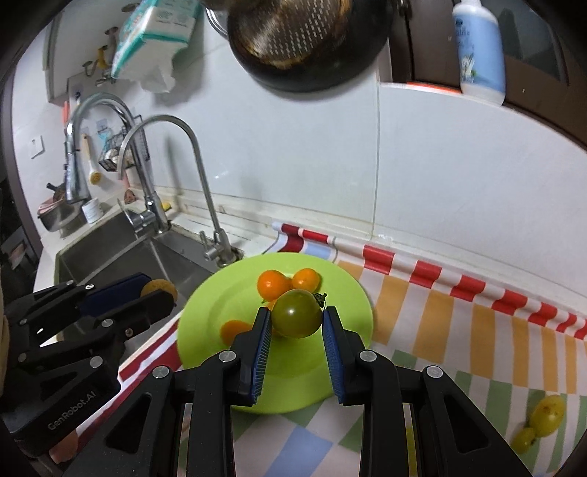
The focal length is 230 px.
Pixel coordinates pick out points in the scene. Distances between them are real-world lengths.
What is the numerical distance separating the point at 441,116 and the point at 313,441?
33.6 centimetres

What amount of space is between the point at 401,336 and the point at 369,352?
0.174 m

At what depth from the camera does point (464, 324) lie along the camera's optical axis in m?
0.212

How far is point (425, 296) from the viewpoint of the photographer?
0.851 ft

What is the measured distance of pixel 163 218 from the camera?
0.498 meters

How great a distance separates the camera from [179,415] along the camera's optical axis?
0.056 meters

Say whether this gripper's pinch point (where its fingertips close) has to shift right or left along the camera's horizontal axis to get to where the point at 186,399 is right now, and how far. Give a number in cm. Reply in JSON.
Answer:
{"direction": "left", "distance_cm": 4.0}

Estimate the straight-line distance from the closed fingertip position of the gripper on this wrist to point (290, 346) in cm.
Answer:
11.0

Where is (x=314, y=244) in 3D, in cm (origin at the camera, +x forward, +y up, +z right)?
(34.5, 1.3, 2.8)

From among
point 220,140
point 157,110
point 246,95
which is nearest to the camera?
point 246,95

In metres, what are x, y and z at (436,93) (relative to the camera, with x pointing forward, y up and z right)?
(0.159, 0.167, 0.146)

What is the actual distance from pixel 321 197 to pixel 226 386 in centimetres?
29.3

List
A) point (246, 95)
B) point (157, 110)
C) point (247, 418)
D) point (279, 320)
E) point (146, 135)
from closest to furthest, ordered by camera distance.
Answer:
point (279, 320) < point (247, 418) < point (246, 95) < point (157, 110) < point (146, 135)

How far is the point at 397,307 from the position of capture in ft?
0.828

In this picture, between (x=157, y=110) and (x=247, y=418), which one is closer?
(x=247, y=418)

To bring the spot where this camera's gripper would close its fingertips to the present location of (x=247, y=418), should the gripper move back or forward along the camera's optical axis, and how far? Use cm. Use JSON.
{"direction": "forward", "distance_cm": 3.2}

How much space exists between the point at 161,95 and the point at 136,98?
0.195m

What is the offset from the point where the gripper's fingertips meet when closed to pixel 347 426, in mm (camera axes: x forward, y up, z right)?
(21, -114, 43)

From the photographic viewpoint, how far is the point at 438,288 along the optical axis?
0.854 ft

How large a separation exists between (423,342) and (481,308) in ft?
0.370

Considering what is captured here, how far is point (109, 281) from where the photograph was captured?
1.234 ft

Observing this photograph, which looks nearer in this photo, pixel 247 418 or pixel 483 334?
pixel 247 418

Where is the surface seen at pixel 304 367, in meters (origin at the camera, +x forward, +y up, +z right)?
(0.198, -0.111, 0.007)

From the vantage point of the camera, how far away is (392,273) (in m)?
0.295

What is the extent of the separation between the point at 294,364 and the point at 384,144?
26.0 cm

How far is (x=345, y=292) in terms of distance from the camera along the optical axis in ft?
0.860

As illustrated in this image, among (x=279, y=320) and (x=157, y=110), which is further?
(x=157, y=110)
